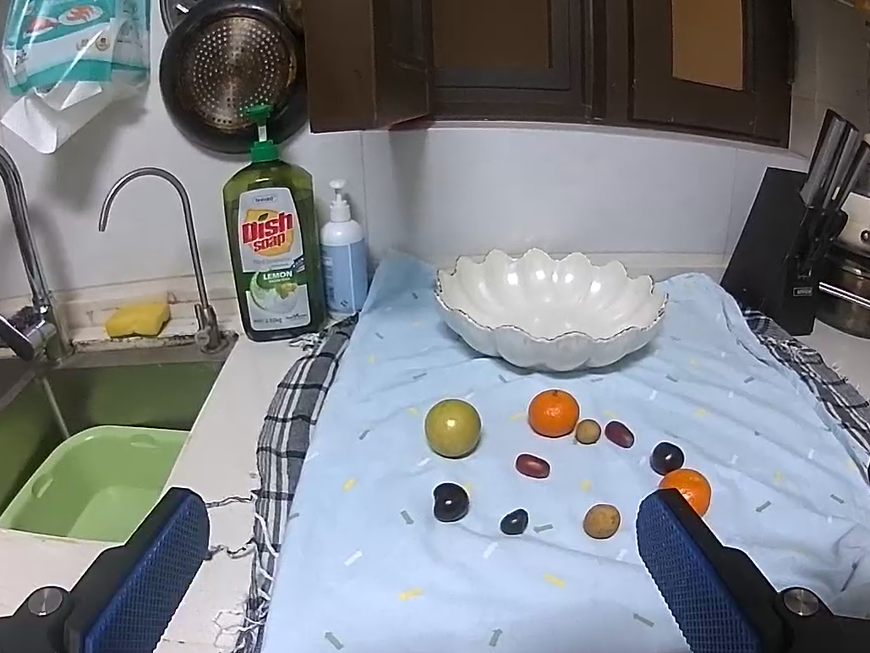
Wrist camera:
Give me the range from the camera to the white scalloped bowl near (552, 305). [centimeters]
The camera is 70.1 centimeters from the white scalloped bowl near (552, 305).
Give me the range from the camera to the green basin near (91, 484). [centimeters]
The camera is 65.7 centimeters from the green basin near (91, 484).
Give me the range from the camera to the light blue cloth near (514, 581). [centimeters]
The camera is 31.3 centimeters from the light blue cloth near (514, 581).
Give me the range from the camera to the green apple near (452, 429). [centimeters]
The camera is 42.4 centimeters from the green apple near (452, 429).
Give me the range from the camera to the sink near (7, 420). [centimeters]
The camera is 55.1 centimeters from the sink near (7, 420).
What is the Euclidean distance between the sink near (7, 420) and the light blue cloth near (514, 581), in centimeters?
~68.6 centimeters
